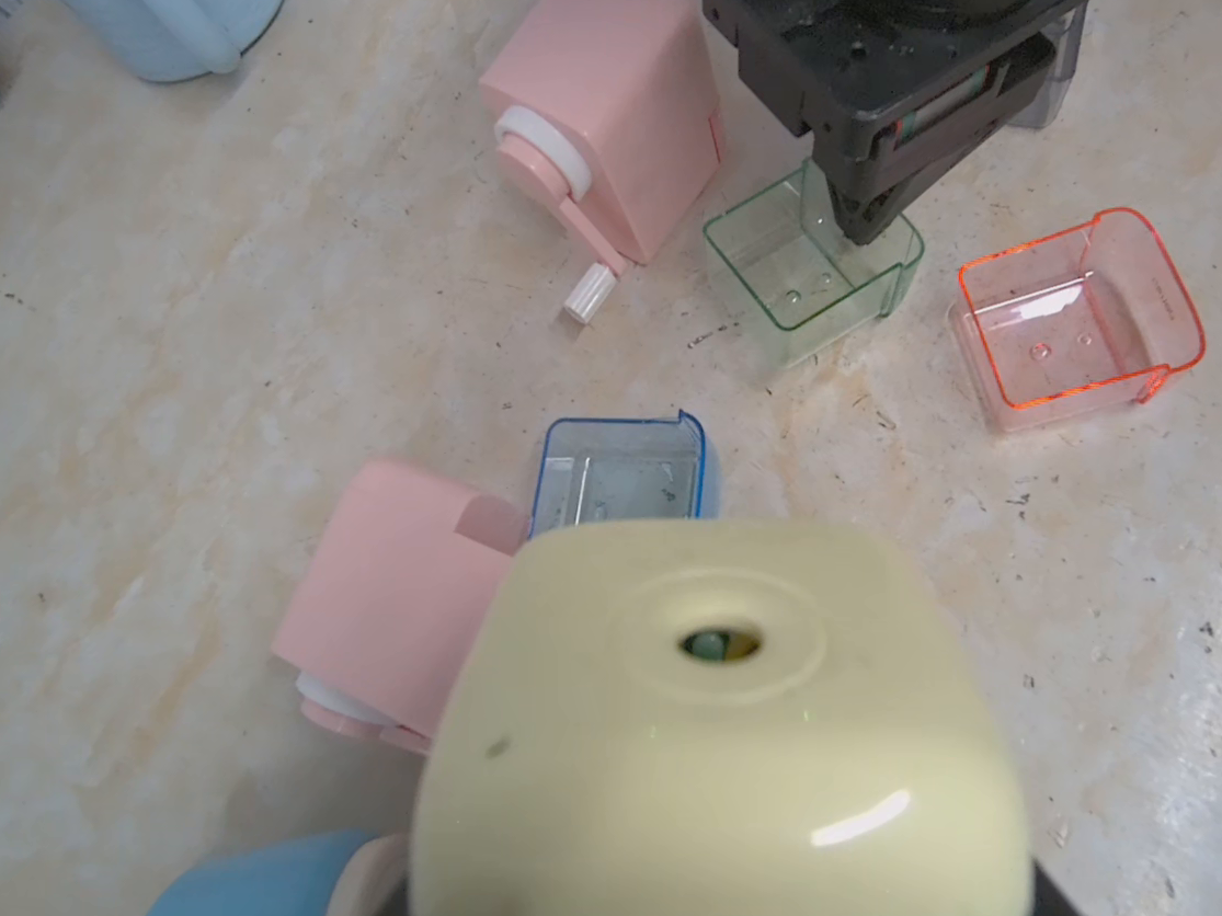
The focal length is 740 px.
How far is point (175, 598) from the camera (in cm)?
27.2
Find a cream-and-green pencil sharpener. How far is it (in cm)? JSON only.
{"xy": [723, 808], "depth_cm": 5.4}
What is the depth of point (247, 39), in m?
0.37
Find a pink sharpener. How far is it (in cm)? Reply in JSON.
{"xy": [600, 91], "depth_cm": 22.6}
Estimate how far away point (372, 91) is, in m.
0.35
